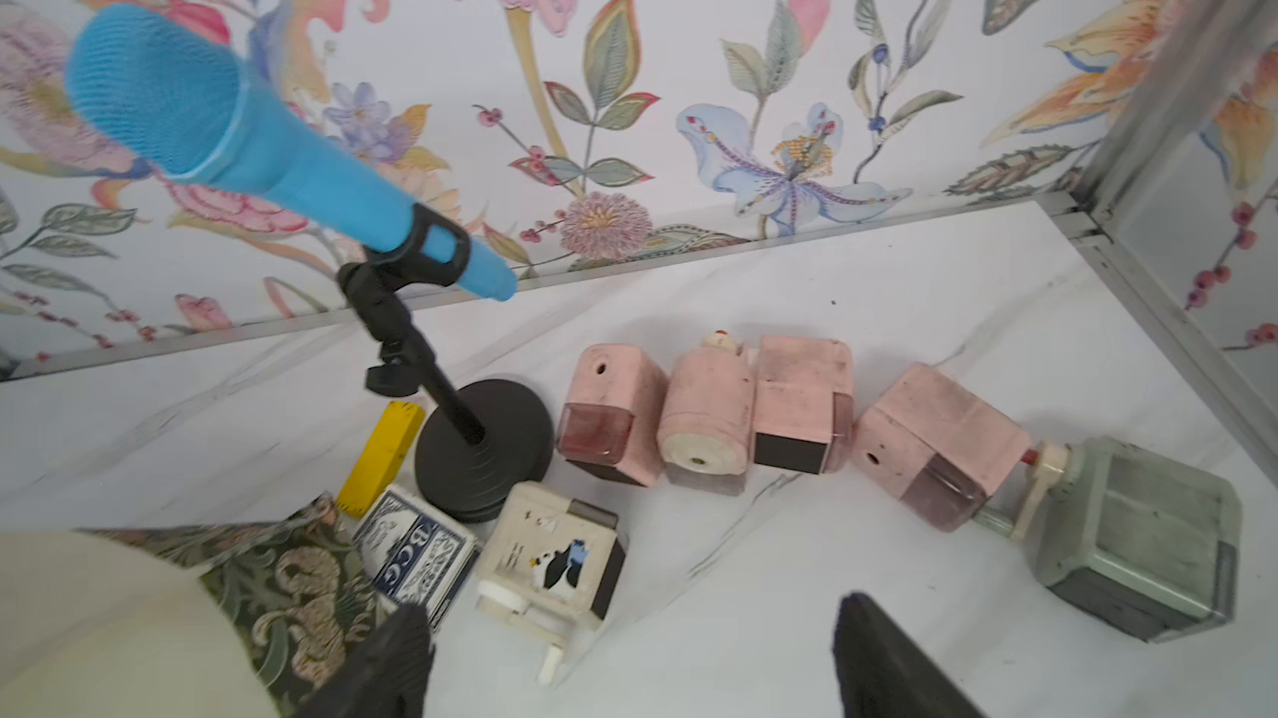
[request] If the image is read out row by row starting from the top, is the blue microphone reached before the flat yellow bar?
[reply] Yes.
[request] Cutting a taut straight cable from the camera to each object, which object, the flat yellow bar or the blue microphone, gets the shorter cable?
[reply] The blue microphone.
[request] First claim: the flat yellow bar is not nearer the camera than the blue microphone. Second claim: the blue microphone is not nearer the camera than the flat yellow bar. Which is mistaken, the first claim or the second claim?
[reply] The second claim.
